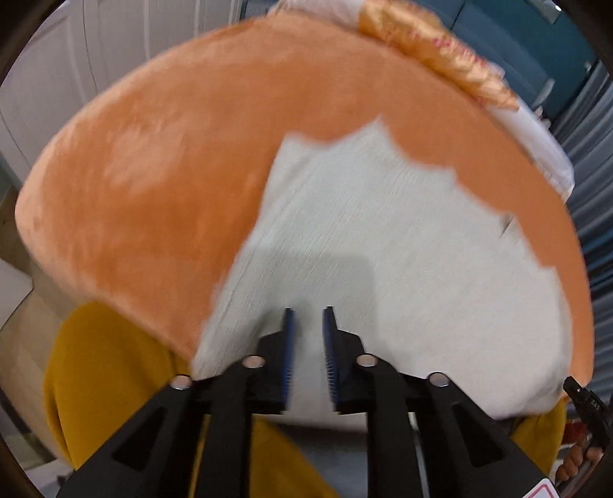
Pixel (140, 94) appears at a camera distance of 0.210 m.
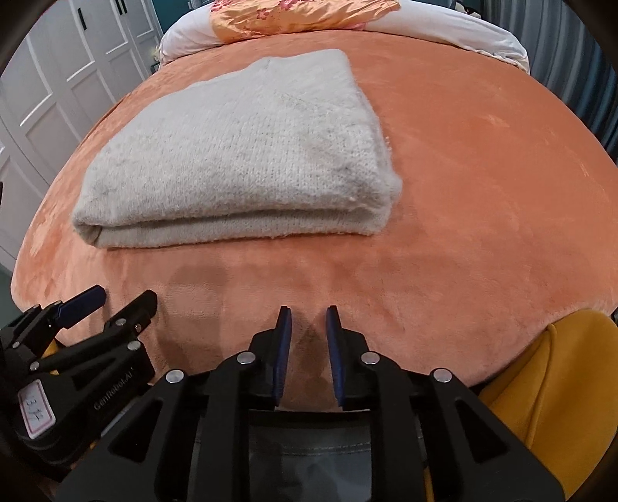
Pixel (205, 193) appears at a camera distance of 0.116 m.
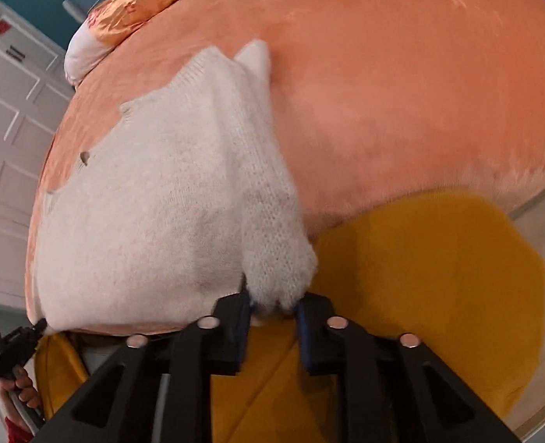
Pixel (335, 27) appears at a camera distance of 0.194 m.
